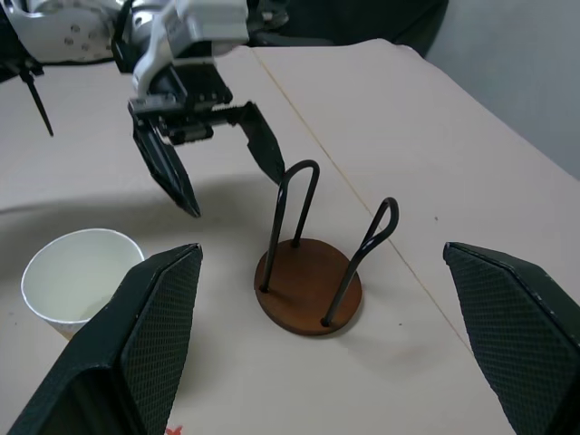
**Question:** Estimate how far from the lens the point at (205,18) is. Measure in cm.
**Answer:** Seen from the camera, the point at (205,18) lies at a depth of 21.4 cm.

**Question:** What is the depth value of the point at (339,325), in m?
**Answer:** The distance between the lens and the point at (339,325) is 0.322 m.

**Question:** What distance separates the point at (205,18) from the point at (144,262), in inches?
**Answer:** The direct distance between the point at (205,18) and the point at (144,262) works out to 7.3 in.

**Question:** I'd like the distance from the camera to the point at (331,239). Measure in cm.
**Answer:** The point at (331,239) sits 39.7 cm from the camera.

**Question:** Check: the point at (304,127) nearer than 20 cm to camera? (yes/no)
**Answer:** no

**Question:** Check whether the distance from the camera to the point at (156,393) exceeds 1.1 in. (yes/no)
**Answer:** yes

